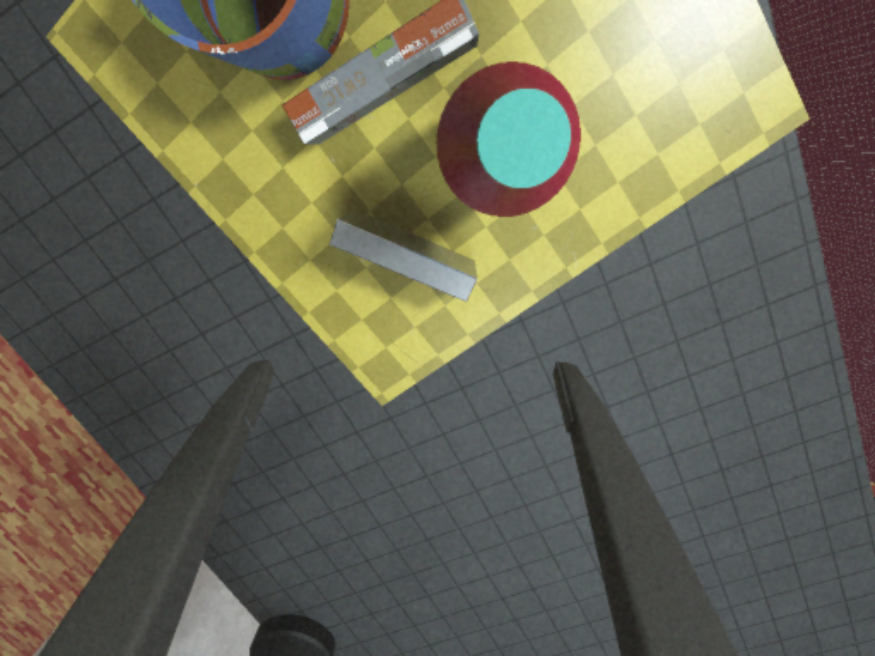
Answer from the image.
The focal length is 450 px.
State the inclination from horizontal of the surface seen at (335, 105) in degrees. 0
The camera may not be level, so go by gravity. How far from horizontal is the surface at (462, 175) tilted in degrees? 62
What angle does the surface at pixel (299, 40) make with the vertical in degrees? 0
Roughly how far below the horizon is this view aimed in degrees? 69
